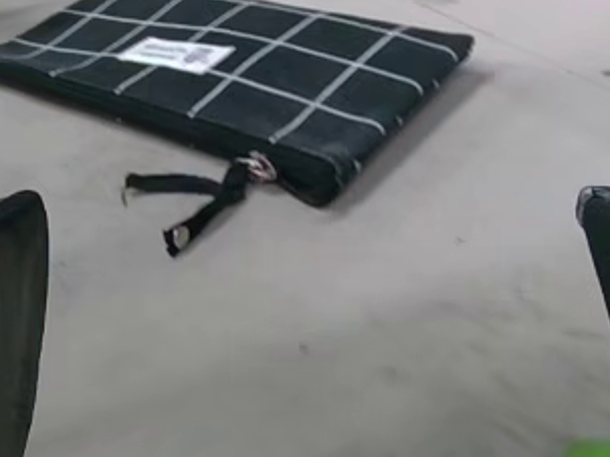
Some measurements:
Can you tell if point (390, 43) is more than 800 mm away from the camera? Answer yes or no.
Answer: No
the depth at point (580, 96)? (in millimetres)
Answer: Its depth is about 351 mm.
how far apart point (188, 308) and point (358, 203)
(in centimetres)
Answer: My estimate is 7.9 cm.
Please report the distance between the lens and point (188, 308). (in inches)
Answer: Roughly 9.7 in from the viewpoint.
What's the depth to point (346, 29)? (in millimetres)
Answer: Roughly 362 mm from the viewpoint.
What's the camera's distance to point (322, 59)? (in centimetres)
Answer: Around 34.0 cm.
